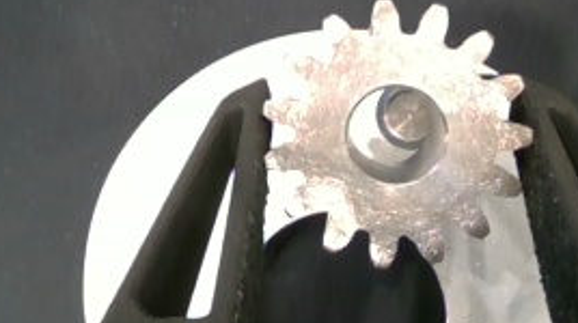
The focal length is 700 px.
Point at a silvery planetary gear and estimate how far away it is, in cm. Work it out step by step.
Pixel: (408, 194)
Edges: (324, 232), (480, 32)
Apparent span = sqrt((480 - 324)**2 + (232 - 32)**2) = 254 px
Actual span ~ 3.9 cm
Distance = focal length * actual span / apparent span = 700 * 3.9 / 254 = 10.7 cm
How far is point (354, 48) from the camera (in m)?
0.108
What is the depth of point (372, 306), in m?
0.174
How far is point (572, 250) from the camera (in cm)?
9.0
